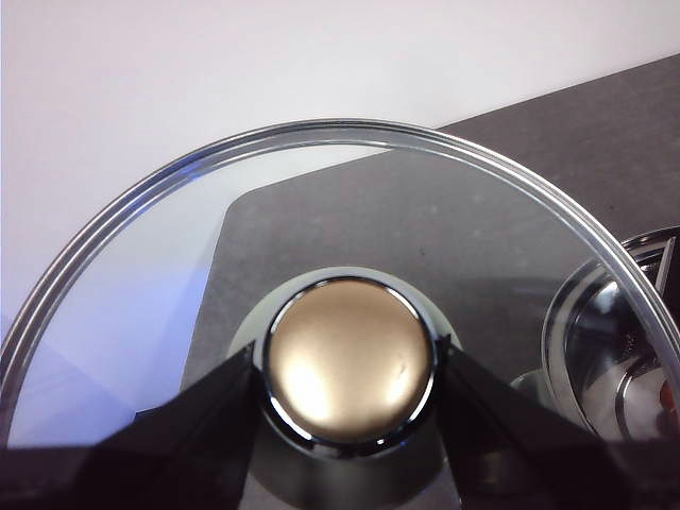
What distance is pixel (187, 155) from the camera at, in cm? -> 18.4 cm
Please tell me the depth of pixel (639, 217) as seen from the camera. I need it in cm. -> 57.6 cm
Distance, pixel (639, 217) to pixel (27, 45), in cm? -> 82.4 cm
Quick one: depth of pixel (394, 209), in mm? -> 735 mm
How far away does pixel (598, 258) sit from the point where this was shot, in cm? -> 18.0 cm
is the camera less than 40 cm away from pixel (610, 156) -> nope
